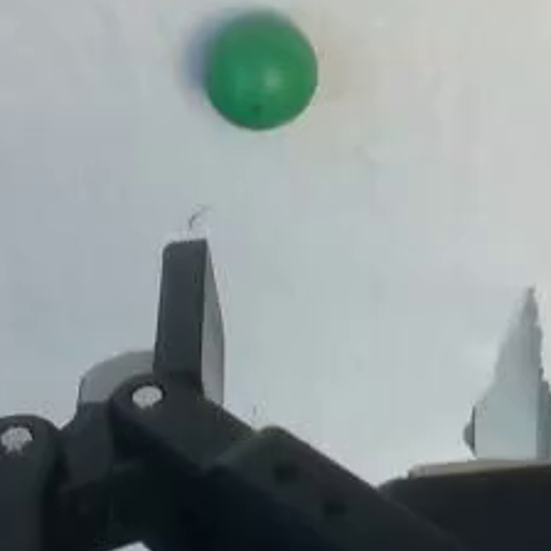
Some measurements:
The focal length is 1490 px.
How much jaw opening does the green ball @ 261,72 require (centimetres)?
Approximately 4.1cm.
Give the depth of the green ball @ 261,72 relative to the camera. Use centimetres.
Approximately 55.9cm.
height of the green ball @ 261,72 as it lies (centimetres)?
Approximately 4.1cm.
